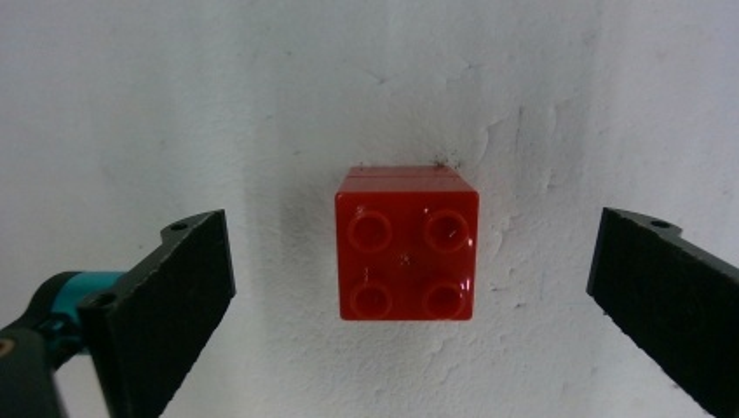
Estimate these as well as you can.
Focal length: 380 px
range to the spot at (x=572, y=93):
11.5 cm
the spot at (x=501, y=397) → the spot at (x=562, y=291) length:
4.8 cm
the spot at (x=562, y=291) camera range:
13.2 cm
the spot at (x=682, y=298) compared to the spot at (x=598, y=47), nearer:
the spot at (x=682, y=298)
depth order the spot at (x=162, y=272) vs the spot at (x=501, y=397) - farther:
the spot at (x=501, y=397)
